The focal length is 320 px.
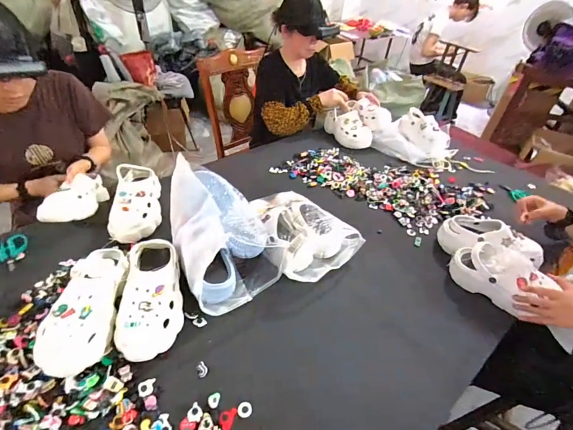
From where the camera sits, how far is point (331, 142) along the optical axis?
1.354 meters

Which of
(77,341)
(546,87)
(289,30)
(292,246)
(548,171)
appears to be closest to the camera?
(77,341)

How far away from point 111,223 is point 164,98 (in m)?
1.596

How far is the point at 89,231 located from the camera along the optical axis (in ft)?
2.768

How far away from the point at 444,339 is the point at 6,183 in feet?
4.313

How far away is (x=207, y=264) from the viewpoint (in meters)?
0.639

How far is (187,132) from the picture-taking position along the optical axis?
2.438 metres

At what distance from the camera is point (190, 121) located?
8.793ft

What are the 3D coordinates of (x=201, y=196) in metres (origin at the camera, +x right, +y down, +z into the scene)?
(-0.201, -0.043, 0.750)

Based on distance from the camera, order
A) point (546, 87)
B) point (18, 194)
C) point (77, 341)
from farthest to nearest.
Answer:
point (546, 87) > point (18, 194) > point (77, 341)

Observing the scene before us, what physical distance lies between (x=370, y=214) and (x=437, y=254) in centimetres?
22.9

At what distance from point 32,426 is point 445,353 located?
2.742 feet

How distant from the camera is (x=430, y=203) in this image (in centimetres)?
104.3

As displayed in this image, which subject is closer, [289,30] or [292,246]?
[292,246]

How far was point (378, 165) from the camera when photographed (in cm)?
119.6

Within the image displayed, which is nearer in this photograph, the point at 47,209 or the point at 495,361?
the point at 47,209

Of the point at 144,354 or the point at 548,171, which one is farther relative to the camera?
the point at 548,171

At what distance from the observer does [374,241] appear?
3.050 feet

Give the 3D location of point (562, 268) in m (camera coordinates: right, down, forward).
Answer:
(0.830, 0.162, 0.953)

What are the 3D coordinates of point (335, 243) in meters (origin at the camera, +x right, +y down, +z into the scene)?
(0.127, 0.076, 0.825)

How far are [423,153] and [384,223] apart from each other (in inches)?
17.13

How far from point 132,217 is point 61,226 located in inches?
7.11

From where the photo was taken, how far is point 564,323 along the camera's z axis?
0.725m
